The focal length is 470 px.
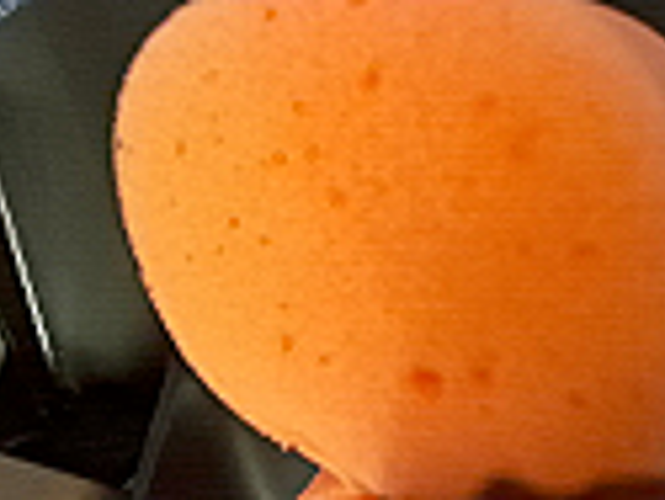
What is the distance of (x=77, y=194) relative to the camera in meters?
0.28

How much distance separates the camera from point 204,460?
223 millimetres

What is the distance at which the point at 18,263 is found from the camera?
0.35 meters

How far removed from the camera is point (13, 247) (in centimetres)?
34.3

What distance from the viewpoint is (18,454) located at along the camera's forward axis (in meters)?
0.32

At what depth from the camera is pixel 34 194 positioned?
308 millimetres

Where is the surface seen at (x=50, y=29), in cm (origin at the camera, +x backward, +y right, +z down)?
(-25.3, -14.9, -11.7)

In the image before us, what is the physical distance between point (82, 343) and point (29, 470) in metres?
0.08

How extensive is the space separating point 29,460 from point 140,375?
84mm

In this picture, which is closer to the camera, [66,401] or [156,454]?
[156,454]

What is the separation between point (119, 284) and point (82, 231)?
4.0cm

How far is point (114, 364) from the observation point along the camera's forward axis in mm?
318

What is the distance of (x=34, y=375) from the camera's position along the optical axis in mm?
355

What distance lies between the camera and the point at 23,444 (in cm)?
32.9

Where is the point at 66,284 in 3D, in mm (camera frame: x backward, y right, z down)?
(-317, -177, 23)

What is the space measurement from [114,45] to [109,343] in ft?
0.61

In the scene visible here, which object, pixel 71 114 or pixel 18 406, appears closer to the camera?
pixel 71 114

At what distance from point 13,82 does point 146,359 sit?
0.18 meters

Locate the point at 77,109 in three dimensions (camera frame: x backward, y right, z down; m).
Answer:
(-0.257, -0.137, -0.076)

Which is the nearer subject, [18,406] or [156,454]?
[156,454]

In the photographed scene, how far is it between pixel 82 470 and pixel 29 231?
0.16 m
